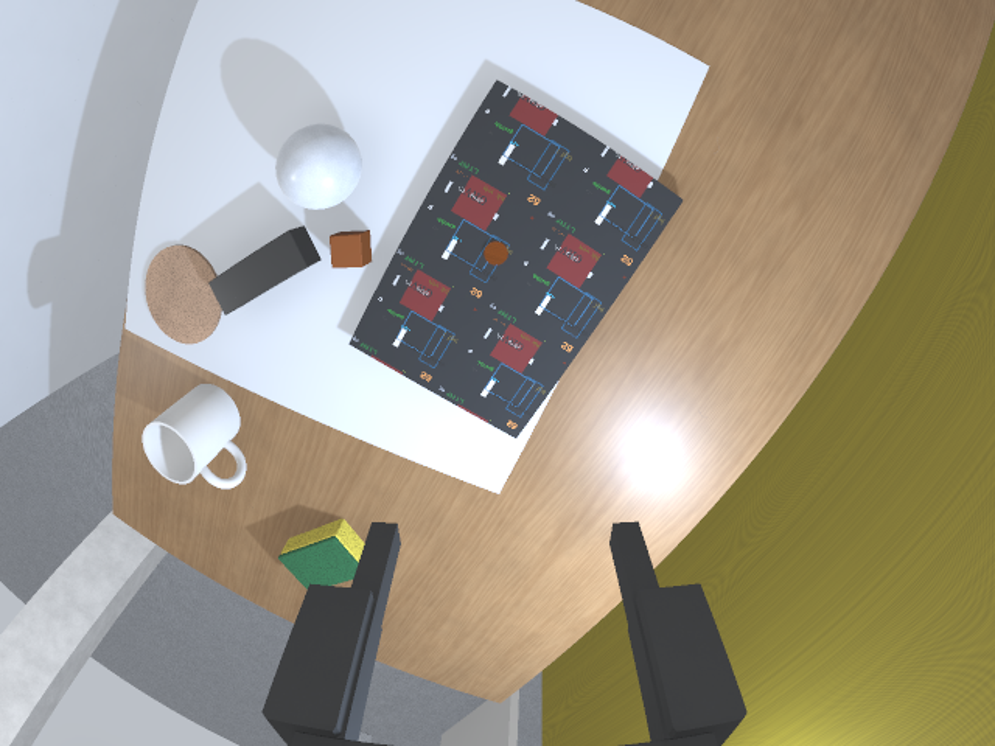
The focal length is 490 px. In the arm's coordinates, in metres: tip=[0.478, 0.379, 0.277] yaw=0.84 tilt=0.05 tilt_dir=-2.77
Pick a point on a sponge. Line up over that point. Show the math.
Sponge: at (324, 554)
Going straight down, the gripper lands at: (518, 323)
Gap right in the picture: about -0.203 m
Gap up in the picture: about -0.248 m
Picture right, in the arm's axes = (cos(yaw), sin(yaw)) = (cos(0.84), sin(0.84)) = (0.667, 0.745)
Picture up, in the arm's axes = (-sin(yaw), cos(yaw)) = (-0.745, 0.667)
Move = gap right * picture right + gap up * picture up = -0.203 * (0.667, 0.745) + (-0.248) * (-0.745, 0.667) = (0.049, -0.317) m
Target = tip + move = (0.478, 0.379) + (0.049, -0.317) = (0.527, 0.062) m
Length of the move = sqrt(0.049^2 + (-0.317)^2) = 0.321 m
Lined up to begin with (within 0.02 m)? 0.321 >= 0.02, so no
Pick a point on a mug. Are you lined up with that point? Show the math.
Mug: at (201, 431)
Going straight down, the gripper lands at: (518, 323)
Gap right in the picture: about -0.289 m
Gap up in the picture: about -0.086 m
Picture right, in the arm's axes = (cos(yaw), sin(yaw)) = (cos(0.84), sin(0.84)) = (0.667, 0.745)
Picture up, in the arm's axes = (-sin(yaw), cos(yaw)) = (-0.745, 0.667)
Move = gap right * picture right + gap up * picture up = -0.289 * (0.667, 0.745) + (-0.086) * (-0.745, 0.667) = (-0.129, -0.273) m
Target = tip + move = (0.478, 0.379) + (-0.129, -0.273) = (0.349, 0.106) m
Length of the move = sqrt((-0.129)^2 + (-0.273)^2) = 0.302 m
Lined up (within 0.02 m)? 0.302 >= 0.02, so no
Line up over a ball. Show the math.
Ball: at (319, 167)
Going straight down, the gripper lands at: (518, 323)
Gap right in the picture: about -0.136 m
Gap up in the picture: about 0.131 m
Picture right, in the arm's axes = (cos(yaw), sin(yaw)) = (cos(0.84), sin(0.84)) = (0.667, 0.745)
Picture up, in the arm's axes = (-sin(yaw), cos(yaw)) = (-0.745, 0.667)
Move = gap right * picture right + gap up * picture up = -0.136 * (0.667, 0.745) + 0.131 * (-0.745, 0.667) = (-0.188, -0.014) m
Target = tip + move = (0.478, 0.379) + (-0.188, -0.014) = (0.290, 0.365) m
Length of the move = sqrt((-0.188)^2 + (-0.014)^2) = 0.189 m
Lined up to begin with (within 0.02 m)? 0.189 >= 0.02, so no
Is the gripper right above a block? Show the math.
Block: at (350, 249)
Going straight down, the gripper lands at: (518, 323)
Gap right in the picture: about -0.130 m
Gap up in the picture: about 0.064 m
Picture right, in the arm's axes = (cos(yaw), sin(yaw)) = (cos(0.84), sin(0.84)) = (0.667, 0.745)
Picture up, in the arm's axes = (-sin(yaw), cos(yaw)) = (-0.745, 0.667)
Move = gap right * picture right + gap up * picture up = -0.130 * (0.667, 0.745) + 0.064 * (-0.745, 0.667) = (-0.134, -0.054) m
Target = tip + move = (0.478, 0.379) + (-0.134, -0.054) = (0.344, 0.325) m
Length of the move = sqrt((-0.134)^2 + (-0.054)^2) = 0.144 m
Lined up (within 0.02 m)? 0.144 >= 0.02, so no
